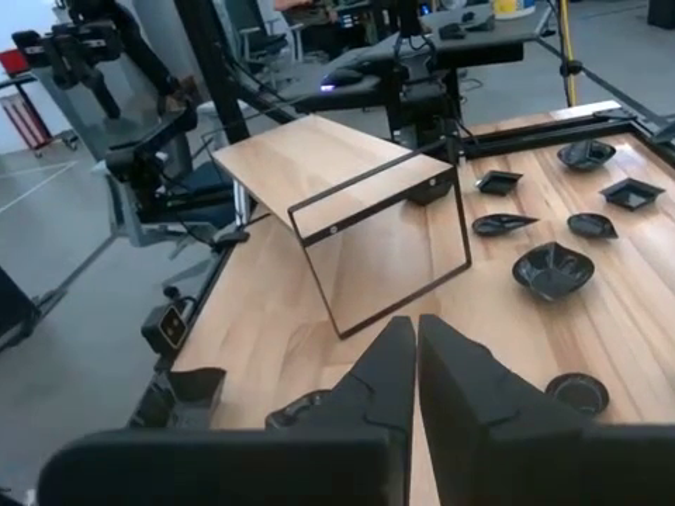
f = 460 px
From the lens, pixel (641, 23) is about 458.3 cm away.
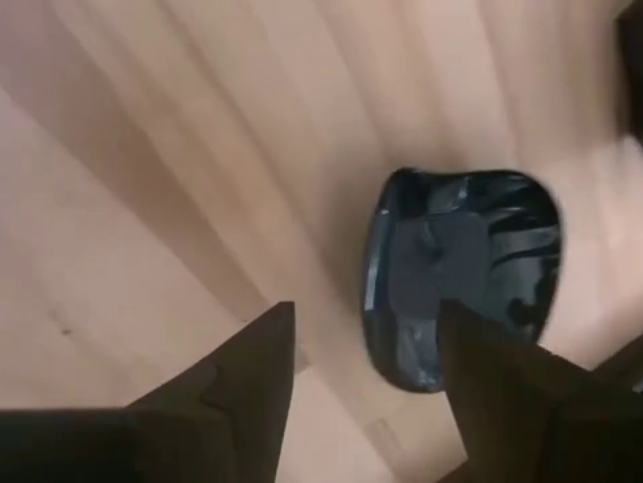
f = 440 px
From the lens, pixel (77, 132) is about 12.6 cm away.
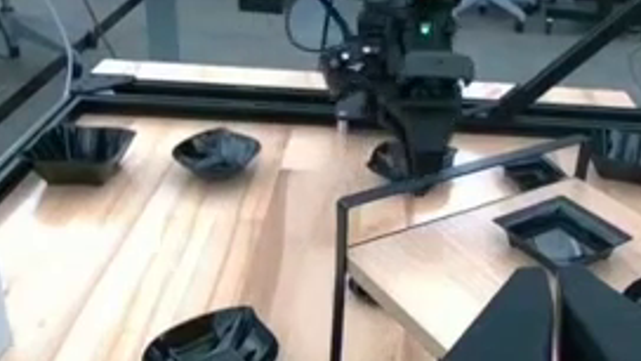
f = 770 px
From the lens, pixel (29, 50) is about 352.0 cm away.
